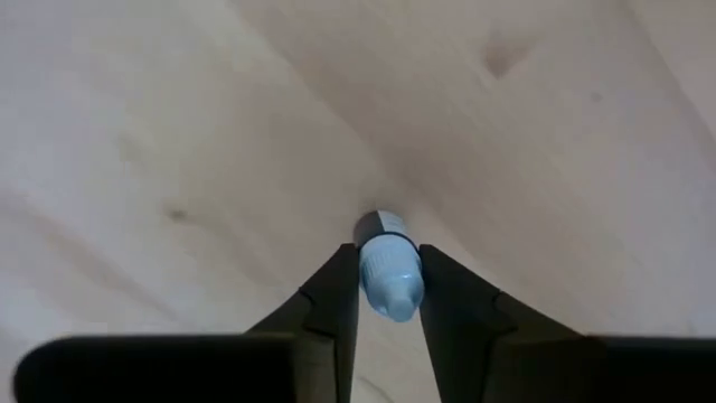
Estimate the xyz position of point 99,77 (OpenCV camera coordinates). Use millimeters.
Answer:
(-81, -38, 113)

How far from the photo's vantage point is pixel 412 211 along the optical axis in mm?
132

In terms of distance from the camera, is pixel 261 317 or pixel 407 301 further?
pixel 261 317

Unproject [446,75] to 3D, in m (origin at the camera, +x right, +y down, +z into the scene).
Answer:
(0.030, -0.041, 0.120)

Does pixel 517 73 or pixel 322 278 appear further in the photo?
pixel 517 73

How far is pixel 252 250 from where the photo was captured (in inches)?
5.16

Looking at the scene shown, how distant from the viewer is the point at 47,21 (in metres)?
0.108

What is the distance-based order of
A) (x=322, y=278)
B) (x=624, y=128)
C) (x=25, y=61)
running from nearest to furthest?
(x=322, y=278) → (x=25, y=61) → (x=624, y=128)

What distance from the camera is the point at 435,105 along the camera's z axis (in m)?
0.123

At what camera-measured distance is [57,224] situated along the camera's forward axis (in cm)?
12.3

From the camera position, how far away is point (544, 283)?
0.473 ft

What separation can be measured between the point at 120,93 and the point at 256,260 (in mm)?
70

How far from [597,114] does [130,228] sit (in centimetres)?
16.9

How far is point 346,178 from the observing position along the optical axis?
127mm

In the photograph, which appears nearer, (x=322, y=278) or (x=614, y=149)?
(x=322, y=278)

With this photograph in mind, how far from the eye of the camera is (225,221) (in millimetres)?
127

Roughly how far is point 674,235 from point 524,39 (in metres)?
0.100

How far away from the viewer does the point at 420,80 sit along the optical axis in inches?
4.73

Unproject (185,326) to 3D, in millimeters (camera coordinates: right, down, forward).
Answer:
(-65, 48, 137)

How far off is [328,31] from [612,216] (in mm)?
125

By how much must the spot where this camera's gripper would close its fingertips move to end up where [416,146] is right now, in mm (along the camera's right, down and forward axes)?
(10, -37, 17)

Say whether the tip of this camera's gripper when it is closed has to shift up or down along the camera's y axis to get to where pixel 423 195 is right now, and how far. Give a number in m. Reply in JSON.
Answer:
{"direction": "up", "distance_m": 0.020}

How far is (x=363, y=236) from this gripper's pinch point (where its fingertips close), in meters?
0.014

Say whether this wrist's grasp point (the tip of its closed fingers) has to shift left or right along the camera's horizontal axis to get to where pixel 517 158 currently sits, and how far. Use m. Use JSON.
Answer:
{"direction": "right", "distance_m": 0.047}

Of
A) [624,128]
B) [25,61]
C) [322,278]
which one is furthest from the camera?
[624,128]

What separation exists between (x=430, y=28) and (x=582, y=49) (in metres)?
0.053

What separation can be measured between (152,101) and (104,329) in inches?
3.44
